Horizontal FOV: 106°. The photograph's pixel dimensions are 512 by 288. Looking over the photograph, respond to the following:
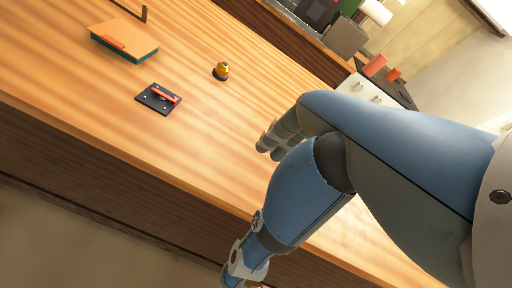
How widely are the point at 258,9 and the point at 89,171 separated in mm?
1523

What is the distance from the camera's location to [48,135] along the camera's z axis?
52.4 cm

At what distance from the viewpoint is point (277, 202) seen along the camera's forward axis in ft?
0.425

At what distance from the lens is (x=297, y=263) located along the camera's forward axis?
0.759 metres

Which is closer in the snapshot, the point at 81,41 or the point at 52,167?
the point at 81,41

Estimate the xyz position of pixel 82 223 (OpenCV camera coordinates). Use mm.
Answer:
(-909, 417, 1026)

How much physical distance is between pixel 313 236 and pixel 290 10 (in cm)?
172.1

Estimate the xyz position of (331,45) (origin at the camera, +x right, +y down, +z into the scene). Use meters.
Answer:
(0.591, -0.771, 1.532)

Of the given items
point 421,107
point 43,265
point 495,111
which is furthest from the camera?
point 421,107

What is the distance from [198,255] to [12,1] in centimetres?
112.5

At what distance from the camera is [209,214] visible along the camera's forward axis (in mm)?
633

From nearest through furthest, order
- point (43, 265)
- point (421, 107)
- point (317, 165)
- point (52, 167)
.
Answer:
1. point (317, 165)
2. point (52, 167)
3. point (43, 265)
4. point (421, 107)

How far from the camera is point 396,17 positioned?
2084 millimetres

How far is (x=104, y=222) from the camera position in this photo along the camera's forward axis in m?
1.014

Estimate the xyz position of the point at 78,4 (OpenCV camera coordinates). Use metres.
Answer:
(-0.486, -0.382, 0.536)

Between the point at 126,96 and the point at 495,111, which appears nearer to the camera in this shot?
the point at 126,96

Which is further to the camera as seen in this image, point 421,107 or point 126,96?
point 421,107

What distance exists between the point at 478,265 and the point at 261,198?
445 mm

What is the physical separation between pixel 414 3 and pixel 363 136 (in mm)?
2817

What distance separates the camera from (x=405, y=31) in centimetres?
214.7

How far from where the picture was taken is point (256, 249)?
0.520 feet

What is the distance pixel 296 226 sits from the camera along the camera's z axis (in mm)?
126

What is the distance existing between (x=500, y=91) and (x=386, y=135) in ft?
7.807
